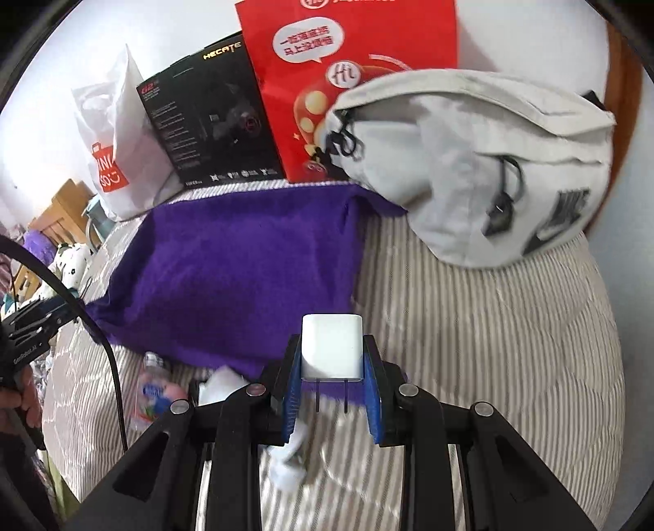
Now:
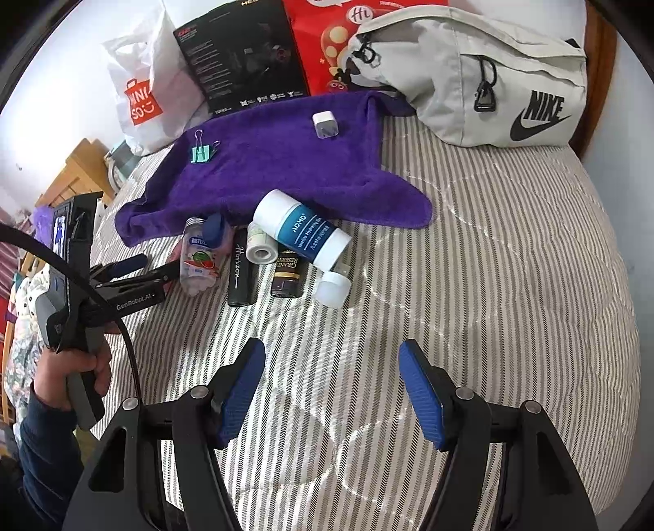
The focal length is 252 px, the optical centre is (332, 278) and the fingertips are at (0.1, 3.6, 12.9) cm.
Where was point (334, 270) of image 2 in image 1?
[288, 463]
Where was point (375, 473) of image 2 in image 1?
out of view
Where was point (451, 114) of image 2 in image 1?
[452, 237]
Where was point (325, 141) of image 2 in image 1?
[294, 260]
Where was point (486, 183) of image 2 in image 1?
[483, 325]
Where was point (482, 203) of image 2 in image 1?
[472, 360]
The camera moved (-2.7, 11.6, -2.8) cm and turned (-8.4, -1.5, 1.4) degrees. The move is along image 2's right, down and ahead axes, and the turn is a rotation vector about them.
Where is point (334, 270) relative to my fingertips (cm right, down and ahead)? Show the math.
Match in image 1: (288, 463)
Lens distortion: too large to triangulate
Depth by eye ≈ 19.3 cm
Right of the camera = (x − centre x) × depth / focal length = (334 − 332) × 19.3 / 252 = 0.2 cm
Down from the camera = (y − centre y) × depth / focal length = (270 − 278) × 19.3 / 252 = -0.6 cm
From the fingertips = (right, down, depth) − fingertips = (0.2, -0.6, 19.3) − (0.1, 3.6, 12.9) = (0.1, -4.2, 6.4) cm
Between the fingers? no
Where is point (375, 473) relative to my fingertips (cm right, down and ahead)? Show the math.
Match in image 1: out of view, so can't triangulate
Depth by eye ≈ 13.8 cm
Right of the camera ≈ 3.1 cm
Down from the camera ≈ 14.0 cm
From the fingertips = (right, down, depth) − fingertips = (3.1, 14.0, 13.8) − (0.1, 3.6, 12.9) = (3.0, 10.4, 0.9) cm
Between the fingers? no
